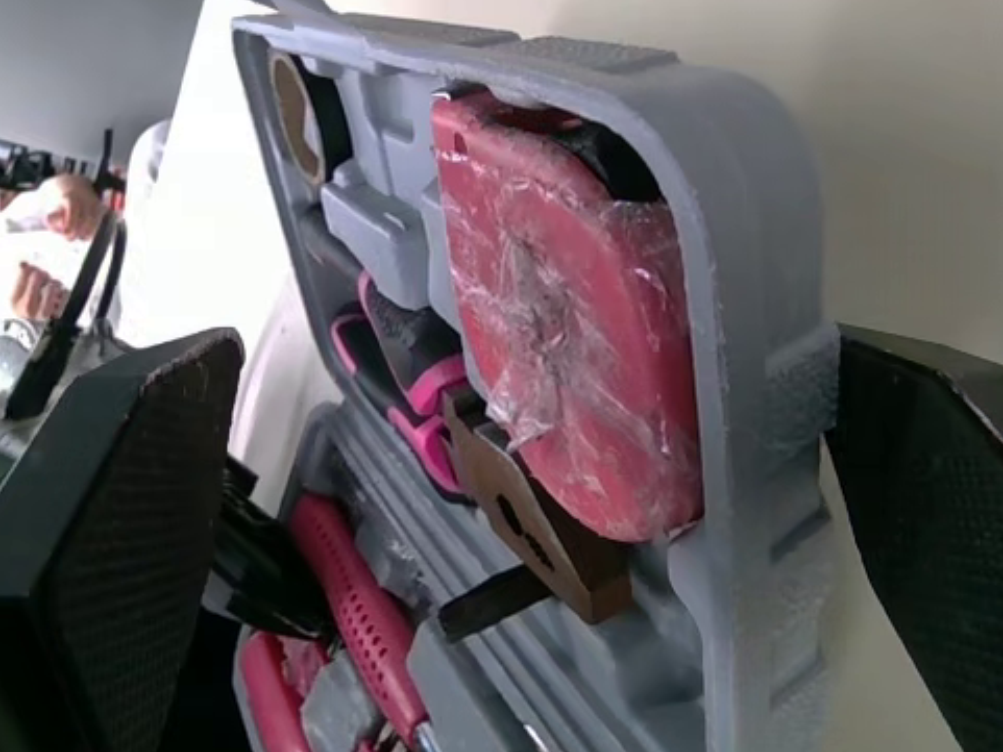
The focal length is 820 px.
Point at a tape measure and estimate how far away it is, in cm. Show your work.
Location: (574, 328)
Endpoints: (548, 134), (601, 535)
Size in pixels = √((601 − 548)² + (535 − 134)²) = 404 px
Physical size ≈ 5.2 cm
Depth = focal length × physical size ÷ size in pixels = 820 × 5.2 ÷ 404 = 10.6 cm
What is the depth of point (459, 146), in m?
0.115
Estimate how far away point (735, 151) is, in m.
0.074
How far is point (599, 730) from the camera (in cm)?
14.9
